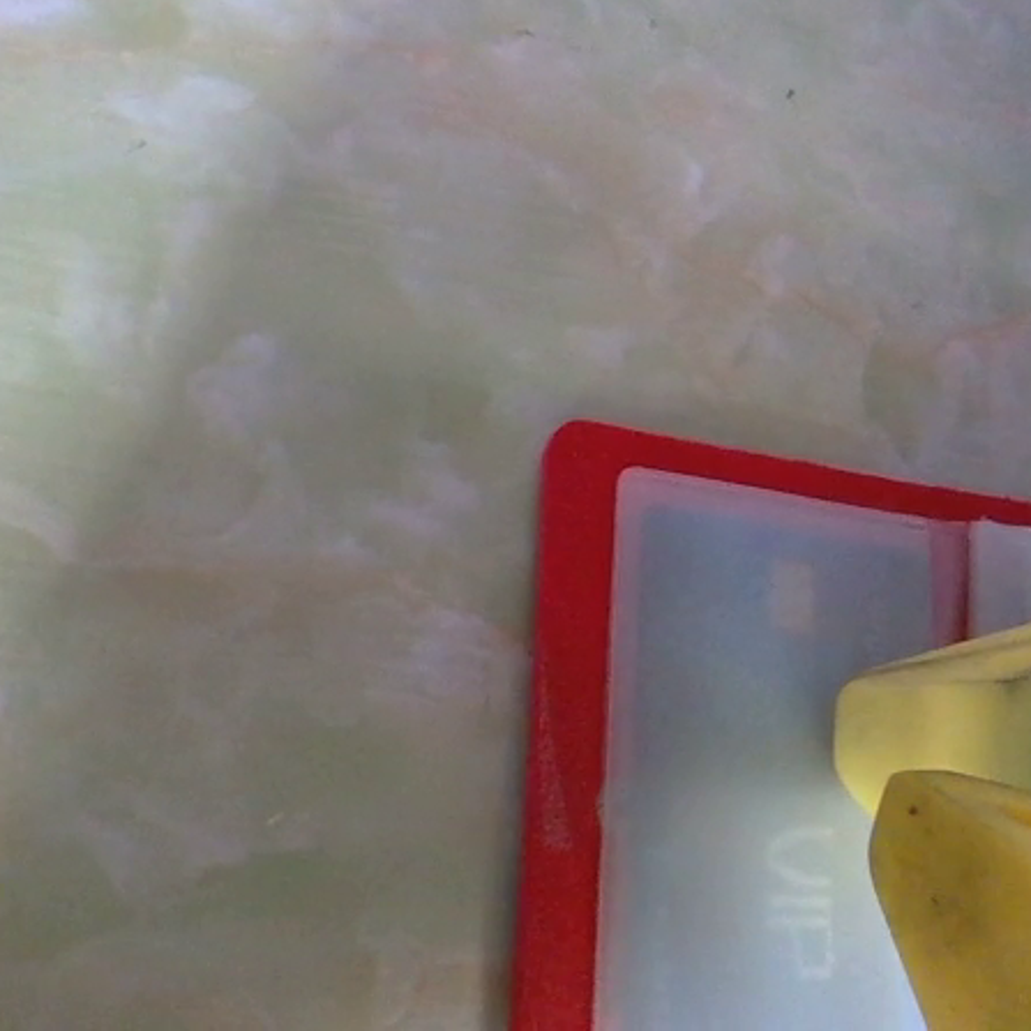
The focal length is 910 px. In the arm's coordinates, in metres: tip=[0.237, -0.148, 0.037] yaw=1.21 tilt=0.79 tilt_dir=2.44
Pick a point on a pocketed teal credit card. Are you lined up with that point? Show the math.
Pocketed teal credit card: pixel (757, 598)
Spot straight below the gripper: (360, 743)
Gap right in the picture ≈ 0.061 m
Gap up in the picture ≈ 0.022 m
Picture right, in the arm's axes = (cos(yaw), sin(yaw)) = (cos(1.21), sin(1.21)) = (0.353, 0.936)
Picture up, in the arm's axes = (-sin(yaw), cos(yaw)) = (-0.936, 0.353)
Move = gap right × picture right + gap up × picture up = 0.061 × (0.353, 0.936) + 0.022 × (-0.936, 0.353) = (0.001, 0.065) m
New position = tip + move = (0.237, -0.148) + (0.001, 0.065) = (0.238, -0.083) m
Length of the move = √(0.001² + 0.065²) = 0.065 m
Lined up (within 0.02 m)? 0.065 ≥ 0.02, so no
